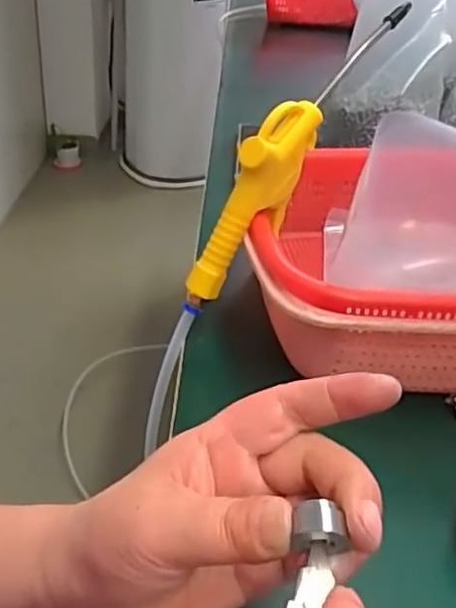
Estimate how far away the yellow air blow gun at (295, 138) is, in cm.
39.0
